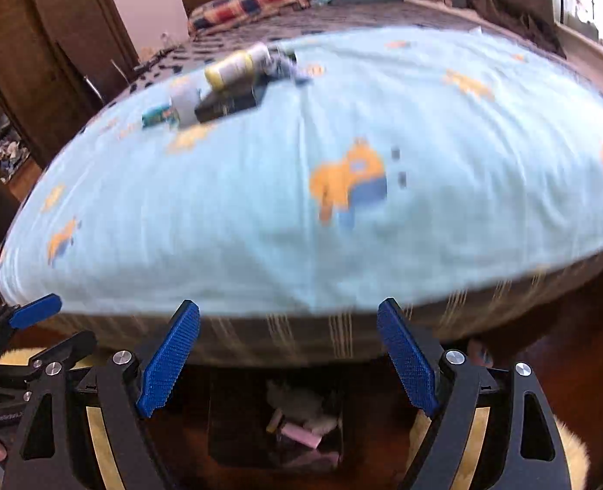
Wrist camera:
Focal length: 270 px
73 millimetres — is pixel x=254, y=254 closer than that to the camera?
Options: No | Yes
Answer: No
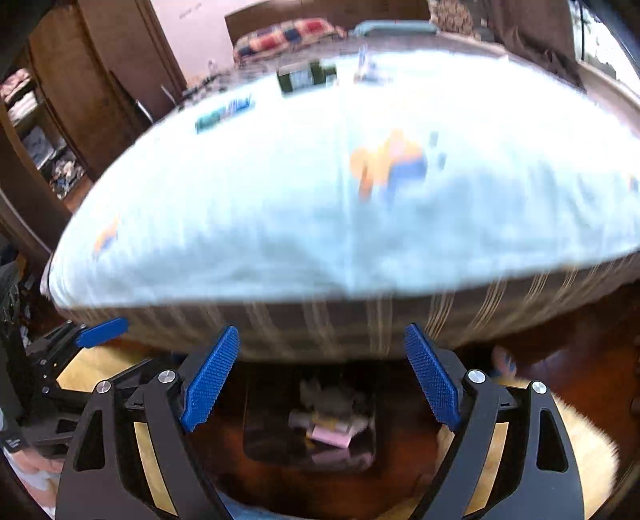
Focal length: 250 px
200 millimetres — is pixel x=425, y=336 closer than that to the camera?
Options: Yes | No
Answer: Yes
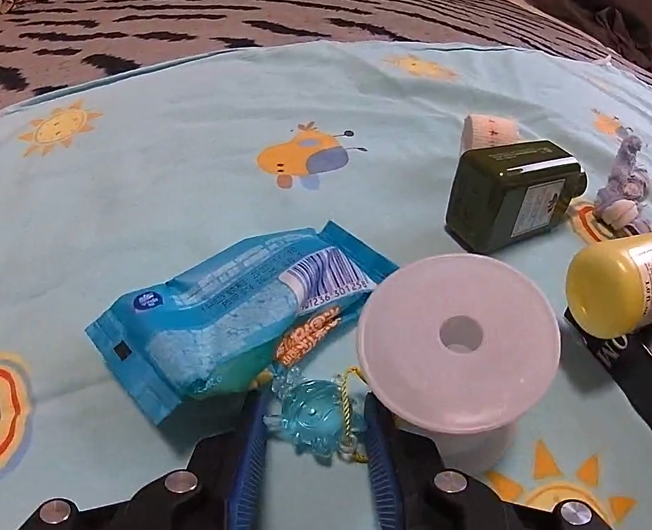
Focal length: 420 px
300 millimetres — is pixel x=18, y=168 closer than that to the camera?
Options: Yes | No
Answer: Yes
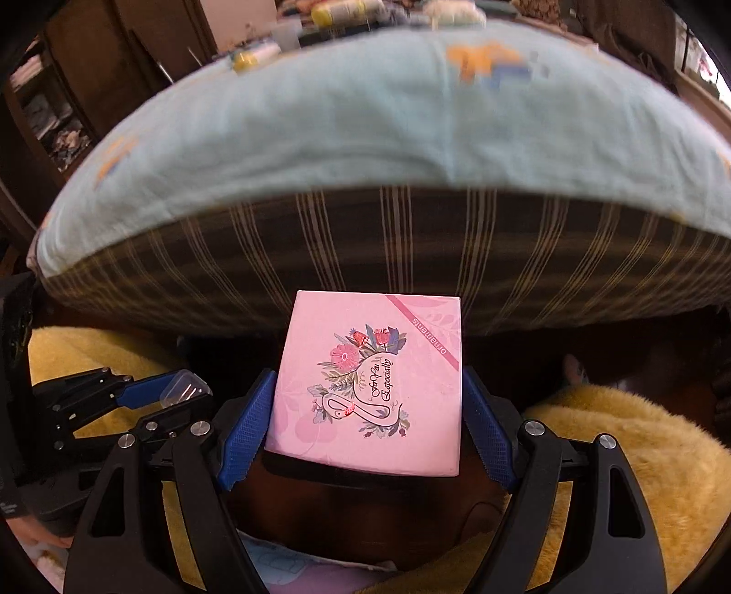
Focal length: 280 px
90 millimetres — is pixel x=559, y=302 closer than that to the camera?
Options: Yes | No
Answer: No
